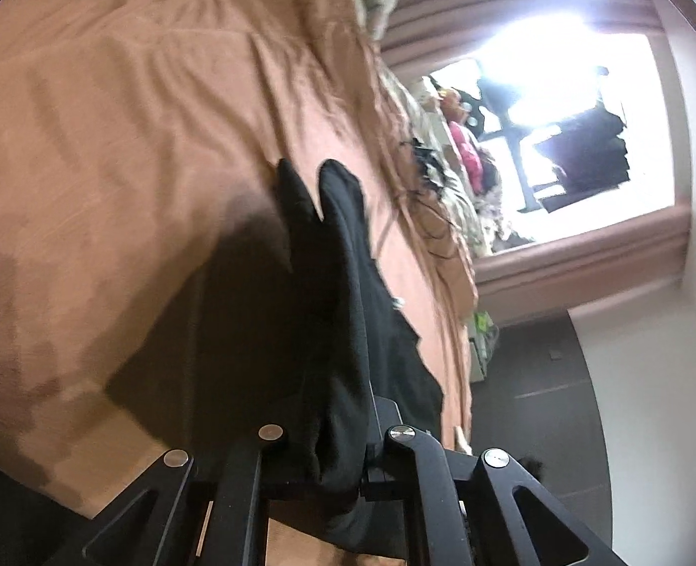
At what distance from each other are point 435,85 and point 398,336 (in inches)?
71.90

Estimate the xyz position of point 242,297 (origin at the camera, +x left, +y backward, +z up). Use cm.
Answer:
(8.5, -23.8, -1.2)

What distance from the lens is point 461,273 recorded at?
3.388 ft

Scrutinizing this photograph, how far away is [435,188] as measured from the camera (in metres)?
0.889

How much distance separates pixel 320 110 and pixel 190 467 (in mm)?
602

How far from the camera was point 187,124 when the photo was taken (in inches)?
8.59

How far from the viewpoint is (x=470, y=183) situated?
68.62 inches

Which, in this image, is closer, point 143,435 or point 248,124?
point 143,435

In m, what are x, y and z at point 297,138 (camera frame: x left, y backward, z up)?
(0.071, -0.411, 0.211)

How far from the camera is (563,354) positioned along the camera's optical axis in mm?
1670

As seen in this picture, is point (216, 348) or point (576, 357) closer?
point (216, 348)

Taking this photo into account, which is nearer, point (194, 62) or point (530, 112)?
point (194, 62)

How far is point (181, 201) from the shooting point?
0.202m

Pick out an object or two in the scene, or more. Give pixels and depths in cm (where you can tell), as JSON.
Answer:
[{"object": "sheet", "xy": [105, 144], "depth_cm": 14.5}, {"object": "bright window", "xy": [556, 119]}, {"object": "black garment", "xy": [331, 295]}]

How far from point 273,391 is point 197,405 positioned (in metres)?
0.074

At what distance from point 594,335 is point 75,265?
2438mm

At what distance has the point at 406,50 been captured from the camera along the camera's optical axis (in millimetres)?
1209

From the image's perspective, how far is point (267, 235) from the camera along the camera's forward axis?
11.32 inches
